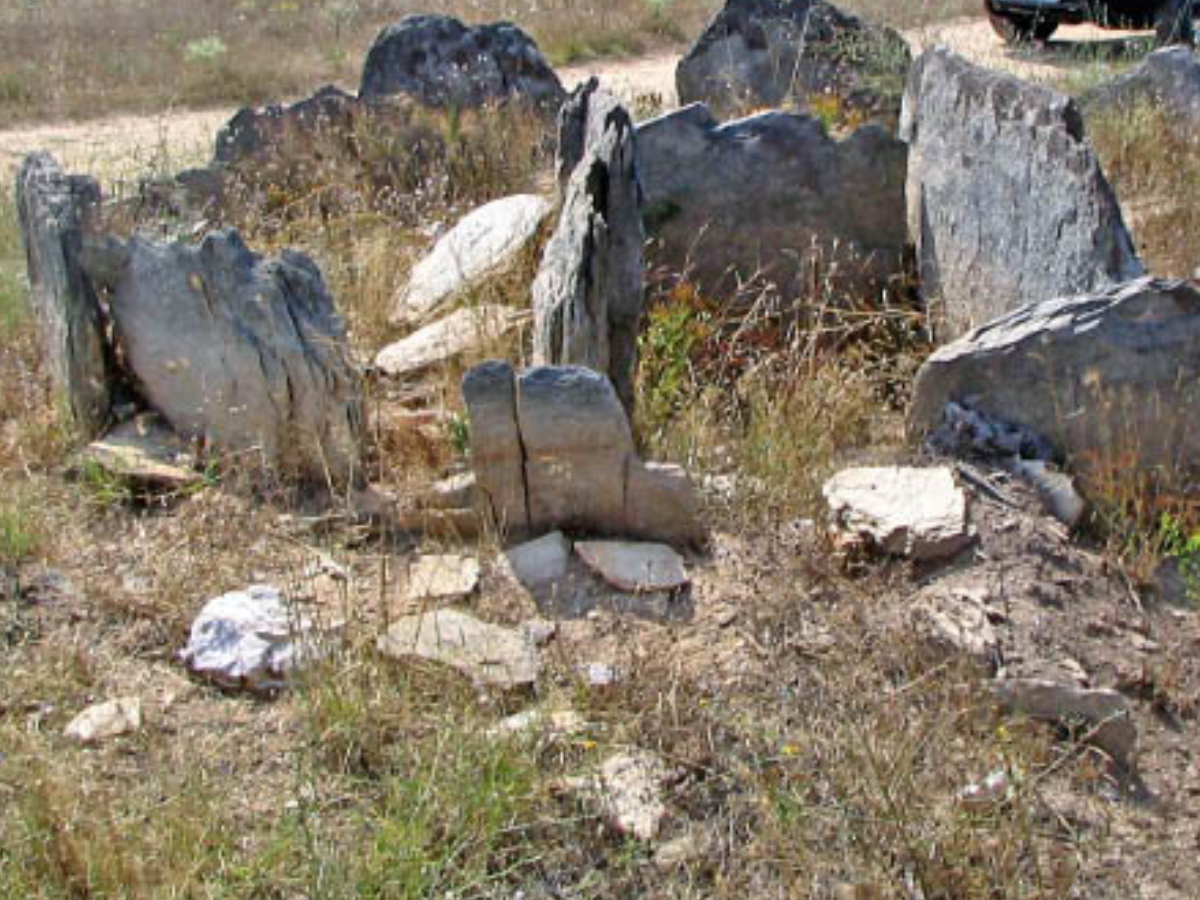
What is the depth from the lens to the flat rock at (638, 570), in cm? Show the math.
Edge pixels: (578, 559), (686, 567)
Physical size across the view: about 29.1 cm
Apparent size = sqrt((686 - 578)^2 + (567 - 559)^2) = 108 px
Focal length: about 1650 px
Distance = focal length * physical size / apparent size = 1650 * 29.1 / 108 = 444.6 cm
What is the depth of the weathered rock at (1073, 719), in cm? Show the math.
Edge pixels: (991, 682), (1136, 756)
Physical size across the view: about 38.7 cm
Apparent size = sqrt((1136 - 991)^2 + (756 - 682)^2) = 163 px
Distance = focal length * physical size / apparent size = 1650 * 38.7 / 163 = 391.7 cm
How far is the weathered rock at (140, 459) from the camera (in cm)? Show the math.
Edge pixels: (89, 440), (202, 484)
Physical size across the view: about 36.2 cm
Apparent size = sqrt((202 - 89)^2 + (484 - 440)^2) = 121 px
Distance = focal length * physical size / apparent size = 1650 * 36.2 / 121 = 493.6 cm
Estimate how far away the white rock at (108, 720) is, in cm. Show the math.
Edge pixels: (62, 733), (143, 710)
Physical size across the view: about 19.0 cm
Apparent size = sqrt((143 - 62)^2 + (733 - 710)^2) = 84 px
Distance = focal length * physical size / apparent size = 1650 * 19.0 / 84 = 373.2 cm
